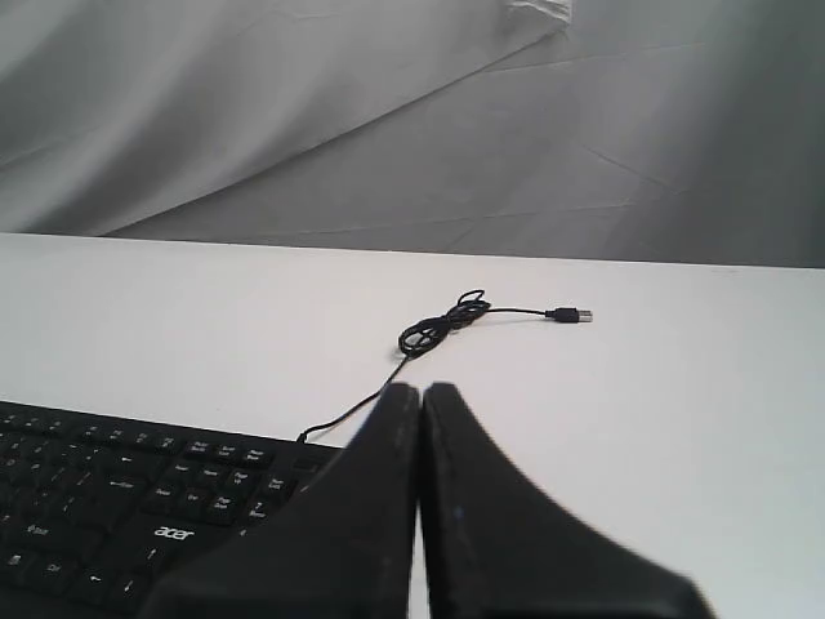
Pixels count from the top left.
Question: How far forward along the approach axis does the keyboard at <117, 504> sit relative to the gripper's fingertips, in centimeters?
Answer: Roughly 18.0 cm

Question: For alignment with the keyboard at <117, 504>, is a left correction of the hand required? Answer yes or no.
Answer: Yes

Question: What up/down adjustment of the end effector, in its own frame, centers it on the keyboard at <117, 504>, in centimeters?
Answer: Down by 15.6 cm

